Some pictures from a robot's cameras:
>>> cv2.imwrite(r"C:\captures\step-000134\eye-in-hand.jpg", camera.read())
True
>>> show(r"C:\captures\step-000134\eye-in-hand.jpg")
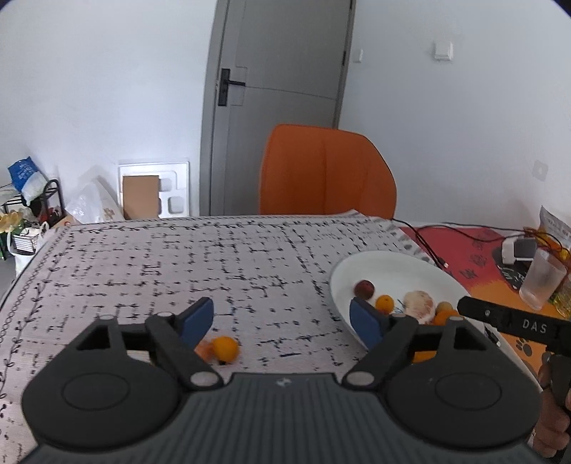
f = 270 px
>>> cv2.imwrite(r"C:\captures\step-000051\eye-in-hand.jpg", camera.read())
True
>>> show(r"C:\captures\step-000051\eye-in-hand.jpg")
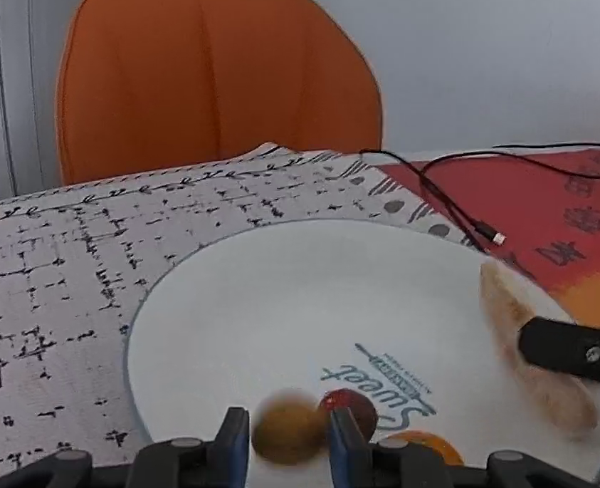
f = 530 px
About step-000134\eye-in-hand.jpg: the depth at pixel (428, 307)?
About 0.283m.
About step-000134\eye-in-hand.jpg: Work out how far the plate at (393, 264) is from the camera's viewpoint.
About 0.354m.
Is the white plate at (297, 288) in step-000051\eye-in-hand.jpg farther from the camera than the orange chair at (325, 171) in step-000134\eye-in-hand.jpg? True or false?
False.
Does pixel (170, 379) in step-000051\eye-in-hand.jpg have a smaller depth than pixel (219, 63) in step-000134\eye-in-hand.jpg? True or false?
True.
